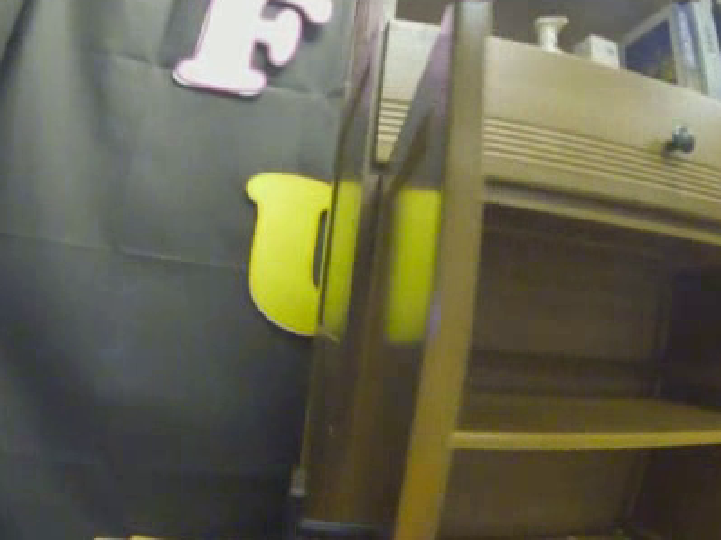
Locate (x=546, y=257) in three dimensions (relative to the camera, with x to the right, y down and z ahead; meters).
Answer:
(0.287, -0.023, 0.857)

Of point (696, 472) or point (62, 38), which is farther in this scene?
point (62, 38)

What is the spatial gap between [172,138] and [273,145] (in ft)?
0.63

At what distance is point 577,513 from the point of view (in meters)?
0.87

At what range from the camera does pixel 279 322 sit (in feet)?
3.30

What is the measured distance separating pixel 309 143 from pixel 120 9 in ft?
1.70

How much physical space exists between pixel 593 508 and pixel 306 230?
775mm

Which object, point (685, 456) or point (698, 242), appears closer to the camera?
point (698, 242)

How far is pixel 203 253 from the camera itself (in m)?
0.99

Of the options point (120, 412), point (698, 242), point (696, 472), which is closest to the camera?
point (698, 242)

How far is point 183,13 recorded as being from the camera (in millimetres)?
1049

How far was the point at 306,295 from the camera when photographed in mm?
1031

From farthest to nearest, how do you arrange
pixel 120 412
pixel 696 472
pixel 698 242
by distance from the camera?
1. pixel 120 412
2. pixel 696 472
3. pixel 698 242

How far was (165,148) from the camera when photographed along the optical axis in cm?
99.7

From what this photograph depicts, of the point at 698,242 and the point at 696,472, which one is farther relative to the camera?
the point at 696,472

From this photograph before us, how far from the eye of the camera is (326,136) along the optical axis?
1.09 meters

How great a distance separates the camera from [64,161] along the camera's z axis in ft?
3.00

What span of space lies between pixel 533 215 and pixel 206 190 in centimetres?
66.0

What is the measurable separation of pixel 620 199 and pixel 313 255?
2.108 ft

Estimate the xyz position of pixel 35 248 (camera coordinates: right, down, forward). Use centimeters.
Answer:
(-55.2, -4.5, 87.2)

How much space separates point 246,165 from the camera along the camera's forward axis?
41.07 inches

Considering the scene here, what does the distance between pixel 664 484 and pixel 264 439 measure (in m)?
0.70

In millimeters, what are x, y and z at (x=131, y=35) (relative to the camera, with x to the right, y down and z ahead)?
(-449, -539, 1001)
